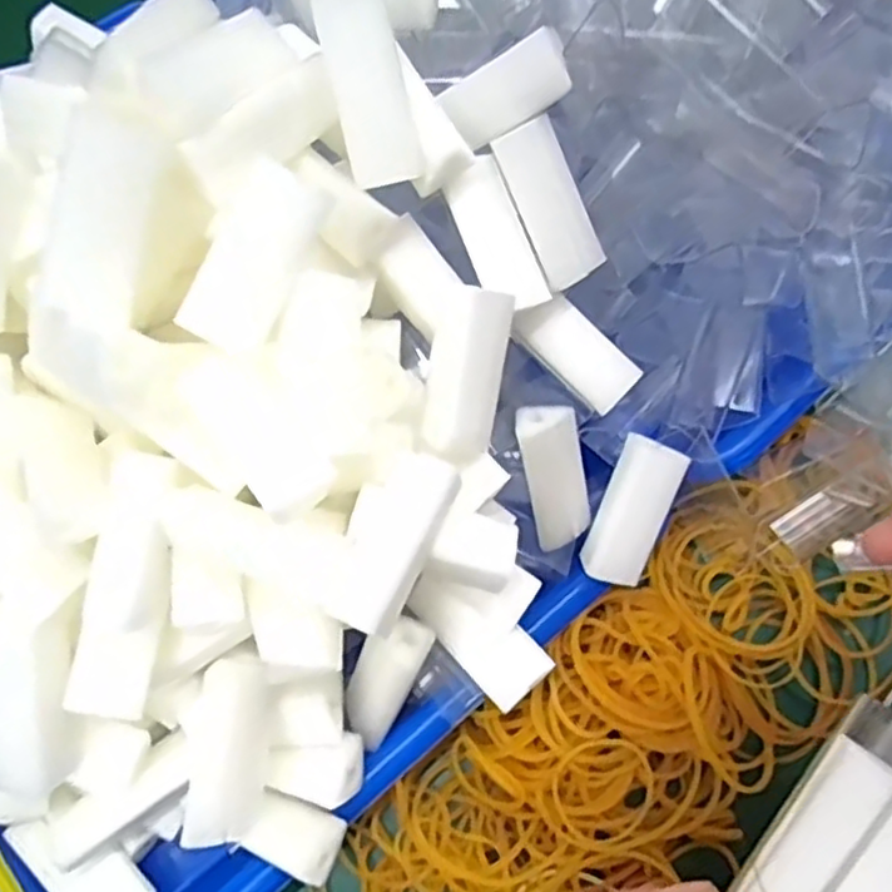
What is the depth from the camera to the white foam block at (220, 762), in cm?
21.4
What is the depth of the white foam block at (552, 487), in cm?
24.9
